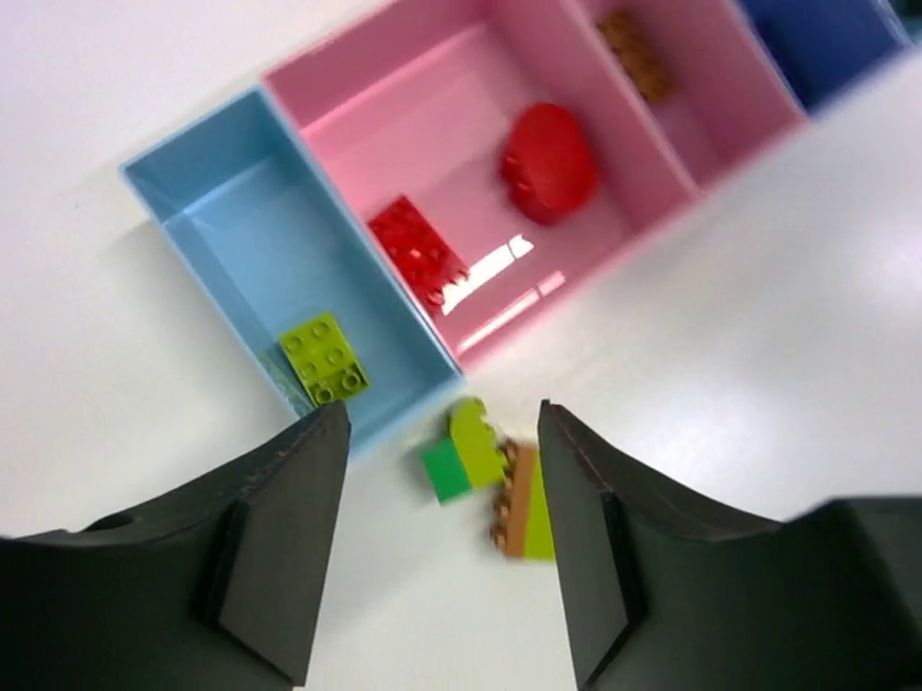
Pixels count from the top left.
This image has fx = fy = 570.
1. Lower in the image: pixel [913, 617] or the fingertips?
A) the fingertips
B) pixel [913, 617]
B)
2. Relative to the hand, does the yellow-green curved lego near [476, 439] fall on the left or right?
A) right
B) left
A)
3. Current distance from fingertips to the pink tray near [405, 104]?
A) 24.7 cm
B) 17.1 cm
A)
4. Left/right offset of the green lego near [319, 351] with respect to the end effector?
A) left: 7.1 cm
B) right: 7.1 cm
A)
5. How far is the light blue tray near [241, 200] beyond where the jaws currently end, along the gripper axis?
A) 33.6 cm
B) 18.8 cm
B)
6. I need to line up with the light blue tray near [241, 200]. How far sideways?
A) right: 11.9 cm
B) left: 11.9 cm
B)
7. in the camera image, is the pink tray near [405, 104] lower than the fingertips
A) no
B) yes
A)
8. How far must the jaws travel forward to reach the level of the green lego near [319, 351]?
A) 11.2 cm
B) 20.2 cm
A)
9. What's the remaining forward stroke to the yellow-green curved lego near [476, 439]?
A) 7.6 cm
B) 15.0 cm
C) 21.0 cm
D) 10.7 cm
A)
